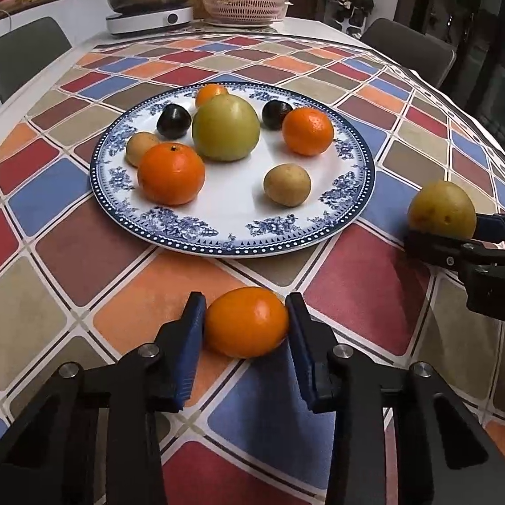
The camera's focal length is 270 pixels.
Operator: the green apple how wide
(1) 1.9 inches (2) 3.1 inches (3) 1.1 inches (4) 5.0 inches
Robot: 1
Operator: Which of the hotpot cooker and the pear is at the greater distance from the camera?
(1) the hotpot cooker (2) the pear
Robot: 1
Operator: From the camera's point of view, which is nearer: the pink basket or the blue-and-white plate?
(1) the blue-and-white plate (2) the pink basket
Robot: 1
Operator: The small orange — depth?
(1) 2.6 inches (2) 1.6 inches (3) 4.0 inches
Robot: 3
